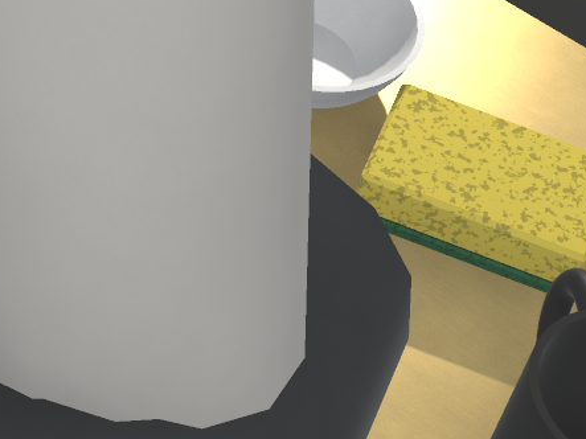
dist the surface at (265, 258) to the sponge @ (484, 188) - 30.3 cm
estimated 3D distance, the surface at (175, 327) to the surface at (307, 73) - 6.0 cm
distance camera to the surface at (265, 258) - 35.5 cm
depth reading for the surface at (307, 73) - 34.0 cm
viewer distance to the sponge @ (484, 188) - 64.8 cm
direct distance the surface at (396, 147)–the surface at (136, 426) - 30.2 cm
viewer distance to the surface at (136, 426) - 37.0 cm
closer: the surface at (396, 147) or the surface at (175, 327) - the surface at (175, 327)
